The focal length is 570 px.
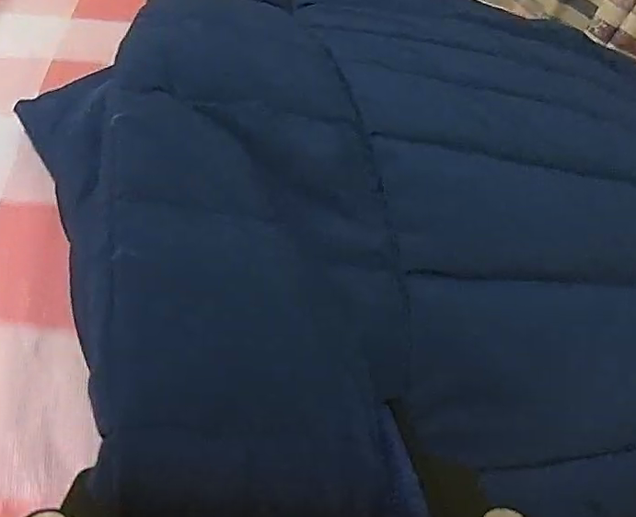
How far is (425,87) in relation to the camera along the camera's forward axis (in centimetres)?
22.5

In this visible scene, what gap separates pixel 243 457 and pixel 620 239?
0.166m

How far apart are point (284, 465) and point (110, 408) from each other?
0.105ft

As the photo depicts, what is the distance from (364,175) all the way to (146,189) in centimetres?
6.8

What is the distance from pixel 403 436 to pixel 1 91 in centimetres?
23.8

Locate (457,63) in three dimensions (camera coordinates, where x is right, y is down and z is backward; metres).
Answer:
(0.067, -0.093, -0.255)

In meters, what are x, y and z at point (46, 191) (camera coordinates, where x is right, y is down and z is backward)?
(-0.102, -0.026, -0.197)

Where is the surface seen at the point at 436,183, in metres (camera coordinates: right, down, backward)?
(0.039, -0.024, -0.182)

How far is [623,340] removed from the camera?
0.162 m

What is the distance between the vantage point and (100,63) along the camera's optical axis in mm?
269

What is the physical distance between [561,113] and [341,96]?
114mm

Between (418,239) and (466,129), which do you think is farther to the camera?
(466,129)

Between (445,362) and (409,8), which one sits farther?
(409,8)

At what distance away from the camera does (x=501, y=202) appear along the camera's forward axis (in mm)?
183

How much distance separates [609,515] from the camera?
12.9 cm

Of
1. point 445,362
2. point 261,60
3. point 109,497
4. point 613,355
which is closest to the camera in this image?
point 109,497

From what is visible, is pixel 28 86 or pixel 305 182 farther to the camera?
pixel 28 86

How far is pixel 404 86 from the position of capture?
0.220 m

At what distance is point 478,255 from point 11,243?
153mm

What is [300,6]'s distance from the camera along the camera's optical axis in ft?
0.920

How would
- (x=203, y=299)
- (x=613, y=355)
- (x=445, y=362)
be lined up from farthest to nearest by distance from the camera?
1. (x=613, y=355)
2. (x=445, y=362)
3. (x=203, y=299)

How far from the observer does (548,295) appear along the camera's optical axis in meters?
0.163

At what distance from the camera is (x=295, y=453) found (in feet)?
0.312
